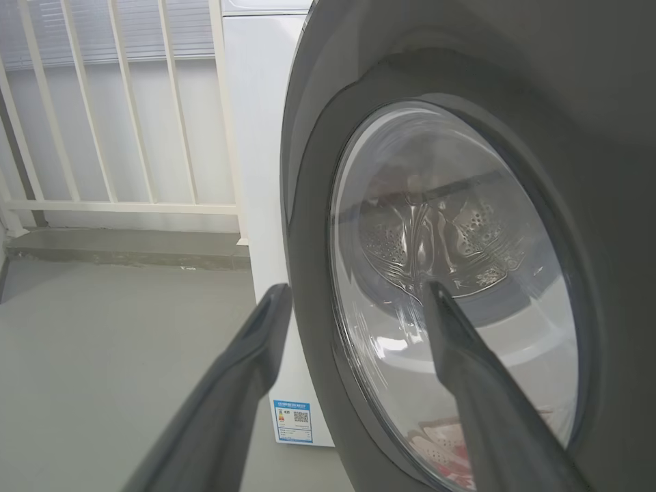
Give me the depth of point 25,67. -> 1.22 metres
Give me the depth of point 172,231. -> 1.52 metres
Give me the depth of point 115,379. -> 0.78 metres
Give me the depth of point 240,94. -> 0.39 metres
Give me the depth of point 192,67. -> 1.22 metres
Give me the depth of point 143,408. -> 0.70 metres
